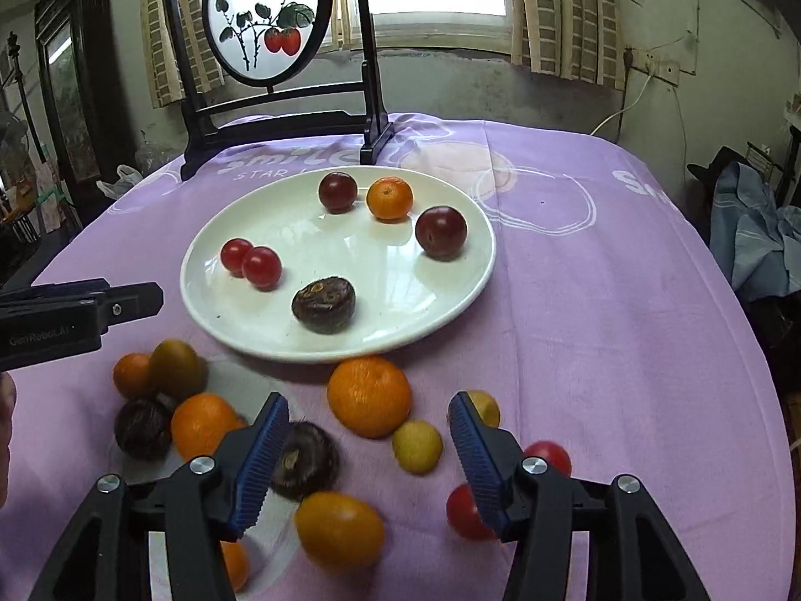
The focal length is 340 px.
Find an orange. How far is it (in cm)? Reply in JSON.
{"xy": [369, 394], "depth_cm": 16.3}
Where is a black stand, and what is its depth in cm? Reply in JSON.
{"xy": [207, 142], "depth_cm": 53.0}
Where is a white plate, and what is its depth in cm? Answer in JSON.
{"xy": [410, 294], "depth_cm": 24.6}
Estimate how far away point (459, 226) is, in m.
0.254
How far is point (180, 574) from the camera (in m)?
0.040
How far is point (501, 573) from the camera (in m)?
0.116
